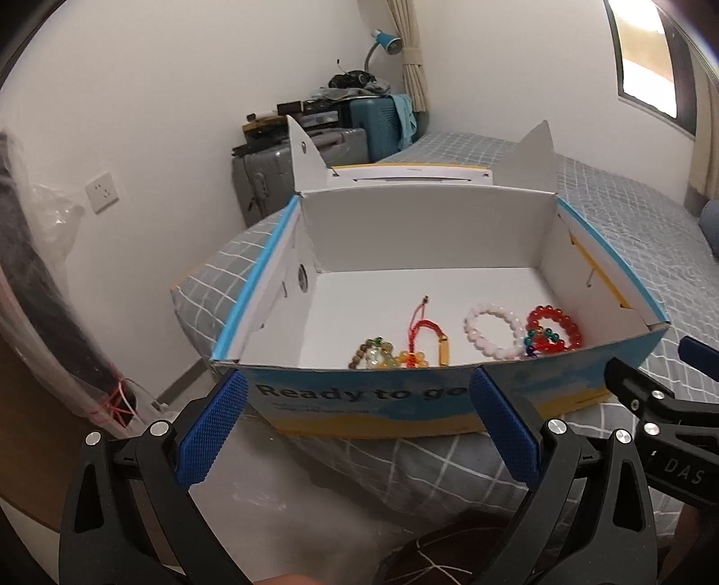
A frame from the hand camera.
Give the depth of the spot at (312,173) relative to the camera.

Estimated at 39.2 centimeters.

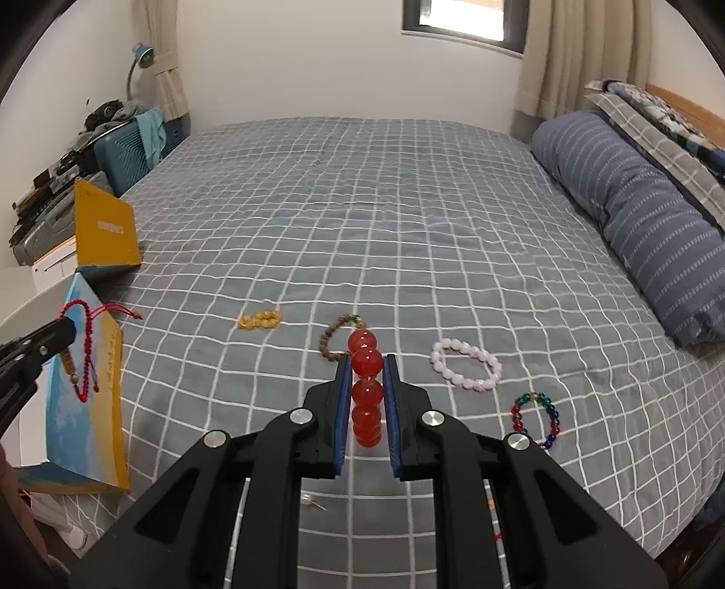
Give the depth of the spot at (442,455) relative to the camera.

Estimated at 6.0 centimeters.

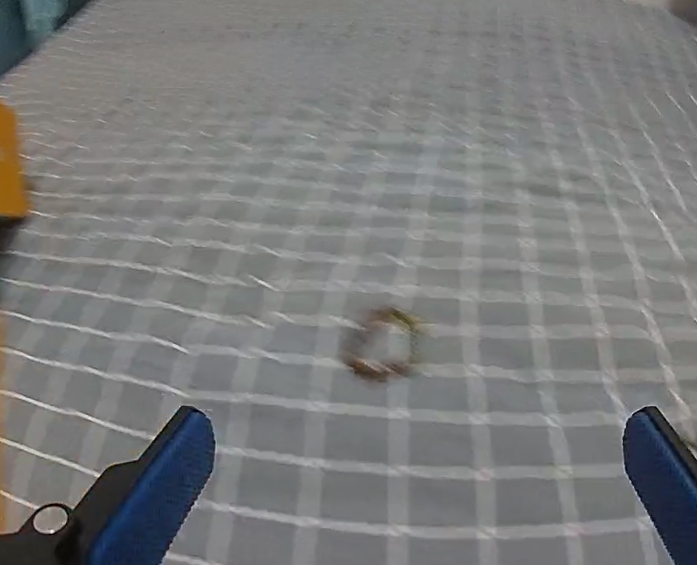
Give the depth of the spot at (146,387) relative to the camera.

Estimated at 32.6 centimeters.

